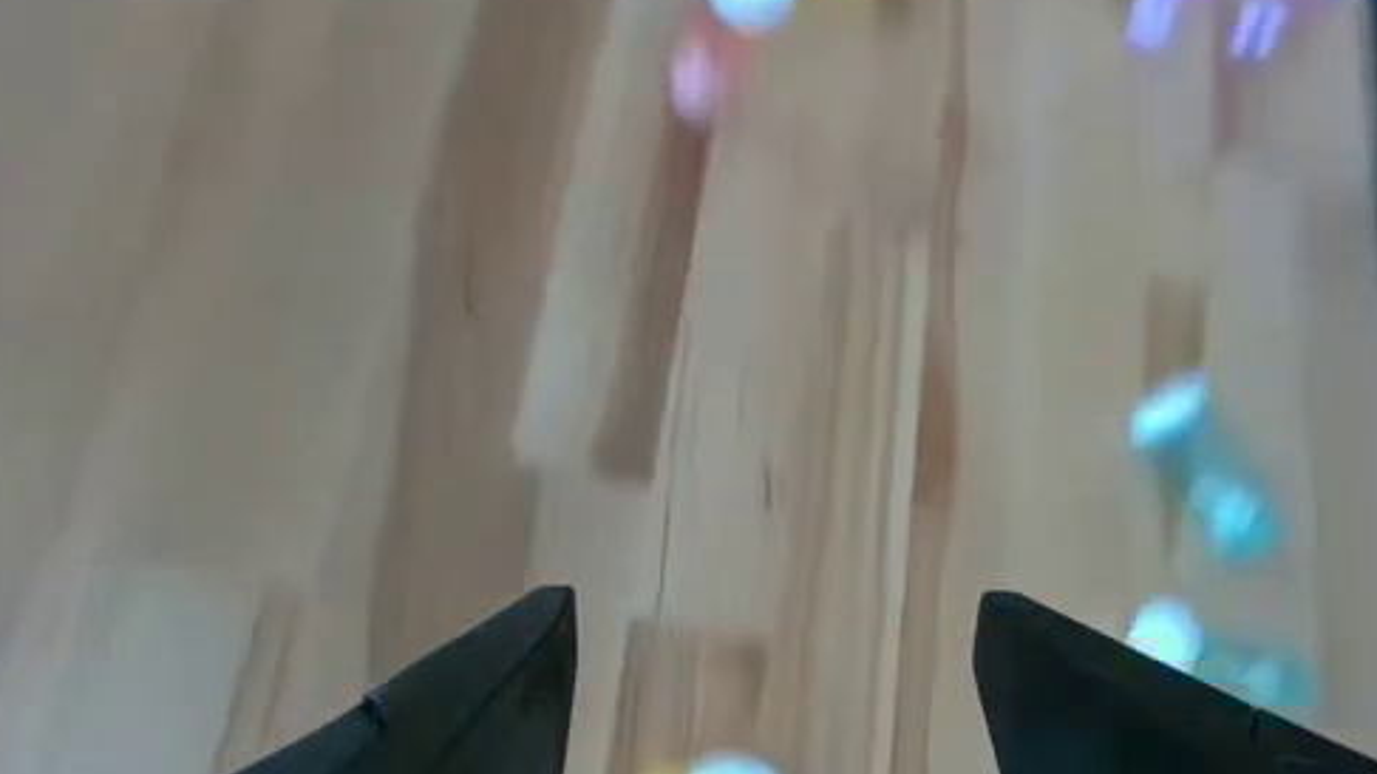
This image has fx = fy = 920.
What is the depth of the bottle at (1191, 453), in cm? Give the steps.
Real size ≈ 7.7 cm
Edge pixels: (1157, 390), (1251, 562)
Size in the image = √((1251 - 1157)² + (562 - 390)²) = 196 px
Distance from the camera = focal length · real size / size in the image = 920 · 7.7 / 196 = 36.1 cm
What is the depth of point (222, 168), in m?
0.278
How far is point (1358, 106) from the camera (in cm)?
44.1
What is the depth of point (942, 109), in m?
0.364
